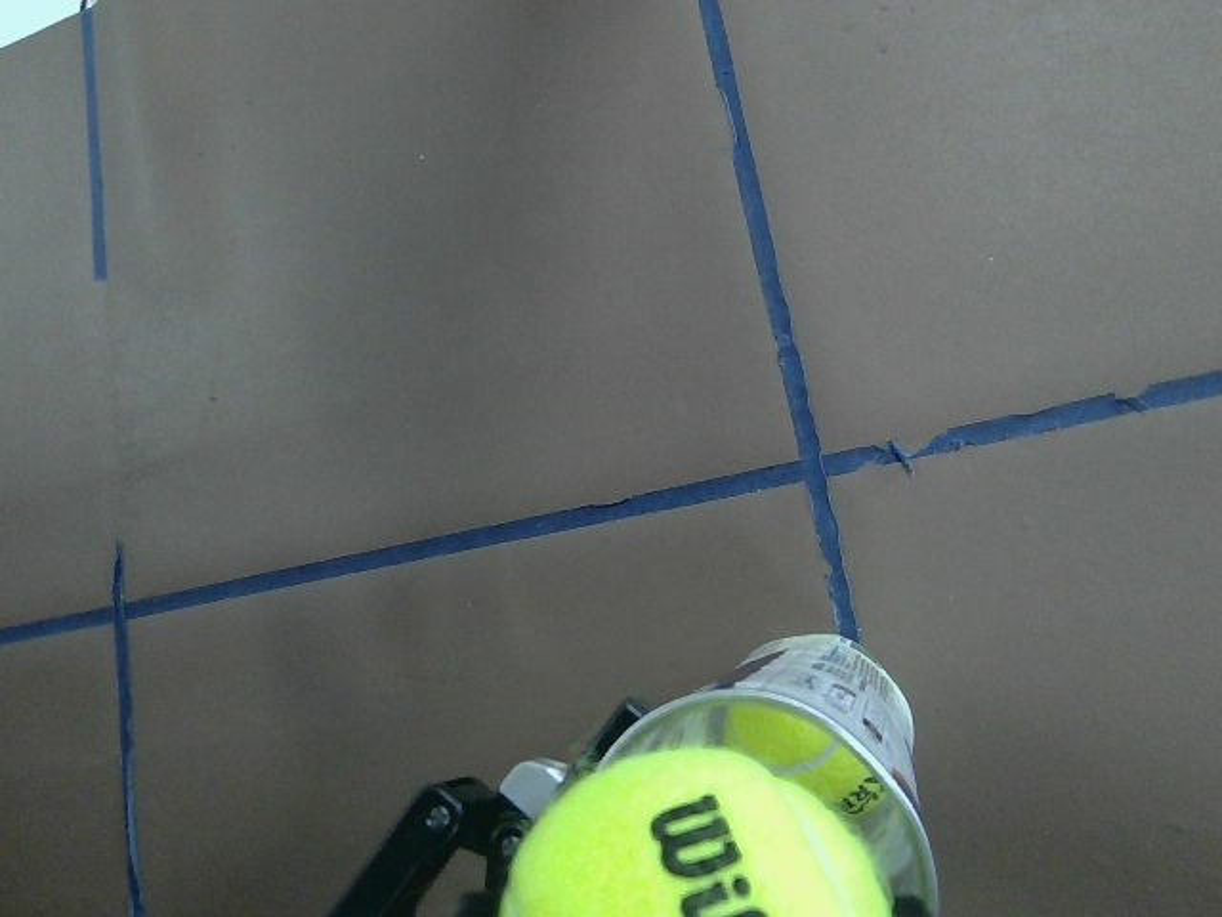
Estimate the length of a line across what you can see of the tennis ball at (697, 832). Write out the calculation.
Real size: about 5.3 cm
Edges: (527, 832), (852, 832)
Size in the image = 852 - 527 = 325 px
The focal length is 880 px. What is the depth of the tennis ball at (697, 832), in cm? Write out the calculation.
Depth = focal length * real size / size in the image = 880 * 5.3 / 325 = 14.4 cm
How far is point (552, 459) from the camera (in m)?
0.441
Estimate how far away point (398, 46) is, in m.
0.505
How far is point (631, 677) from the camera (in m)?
0.414
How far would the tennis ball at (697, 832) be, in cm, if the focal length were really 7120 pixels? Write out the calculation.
Depth = focal length * real size / size in the image = 7120 * 5.3 / 325 = 116.1 cm
